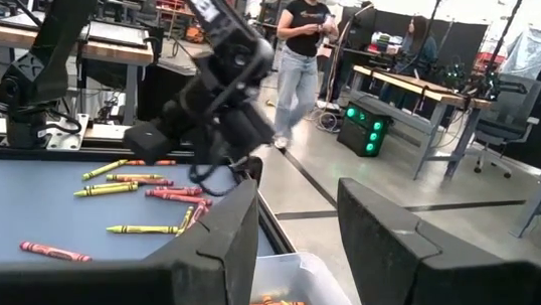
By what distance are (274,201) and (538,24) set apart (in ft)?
11.908

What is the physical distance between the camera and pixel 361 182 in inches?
111.01

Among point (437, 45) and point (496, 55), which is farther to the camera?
point (437, 45)

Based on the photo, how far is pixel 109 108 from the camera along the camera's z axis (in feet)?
7.942

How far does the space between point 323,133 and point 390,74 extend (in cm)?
98.4

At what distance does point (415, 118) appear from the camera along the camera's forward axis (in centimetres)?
313.9

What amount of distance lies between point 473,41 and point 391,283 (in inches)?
166.85

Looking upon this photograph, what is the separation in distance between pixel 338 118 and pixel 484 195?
1.656 meters

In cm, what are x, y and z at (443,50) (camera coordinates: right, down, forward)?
(194.2, -113.9, 360.9)

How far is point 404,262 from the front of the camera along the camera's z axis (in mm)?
63

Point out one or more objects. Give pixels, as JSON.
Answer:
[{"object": "clear tray", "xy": [282, 301]}, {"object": "person", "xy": [296, 38]}]

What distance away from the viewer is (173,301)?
0.128ft

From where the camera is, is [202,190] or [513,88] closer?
[202,190]

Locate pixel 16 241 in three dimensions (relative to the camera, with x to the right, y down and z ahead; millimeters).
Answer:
(-303, 106, 383)

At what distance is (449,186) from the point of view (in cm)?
312.3

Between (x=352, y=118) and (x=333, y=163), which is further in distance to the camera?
(x=352, y=118)

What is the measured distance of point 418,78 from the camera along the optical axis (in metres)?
3.499

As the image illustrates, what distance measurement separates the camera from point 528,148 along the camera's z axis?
368.8 centimetres
